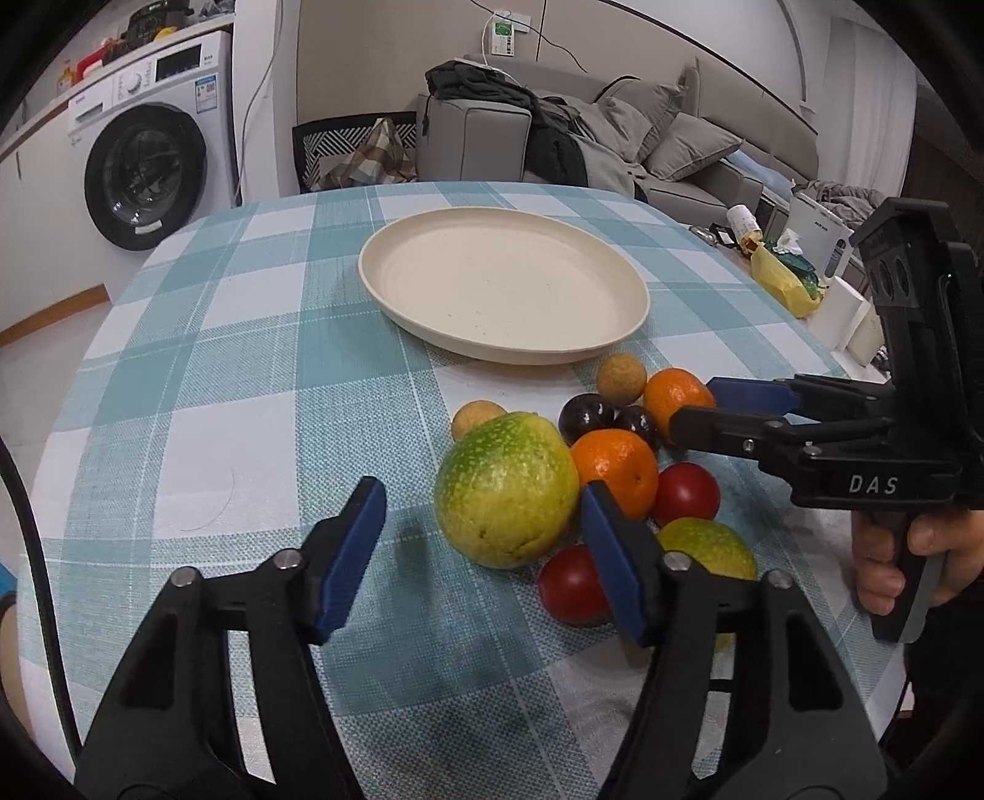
est. distance the cream plate at (490, 284) to the green fruit at (507, 482):
0.18 meters
width of the green fruit at (507, 482):
0.05 meters
the small orange at (616, 456) → the yellow bag at (770, 273) length:
0.66 meters
lens-to-cream plate distance:
0.26 meters
